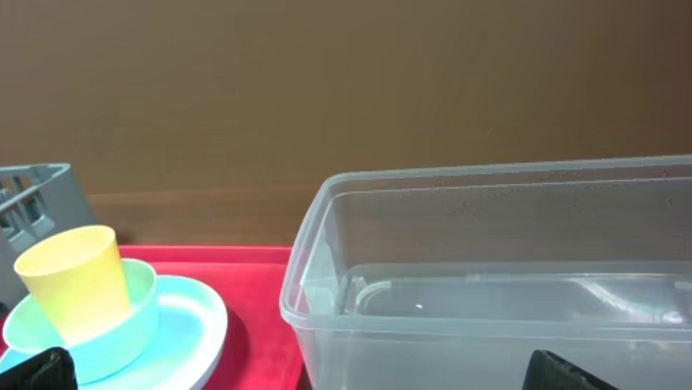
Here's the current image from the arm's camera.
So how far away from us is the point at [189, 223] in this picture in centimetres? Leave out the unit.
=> 56.5
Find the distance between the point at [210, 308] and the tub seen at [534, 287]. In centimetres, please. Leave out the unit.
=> 26.1
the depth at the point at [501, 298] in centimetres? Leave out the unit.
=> 37.8
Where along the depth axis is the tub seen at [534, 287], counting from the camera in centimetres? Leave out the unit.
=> 38.4
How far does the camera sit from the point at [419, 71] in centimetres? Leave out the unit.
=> 55.6
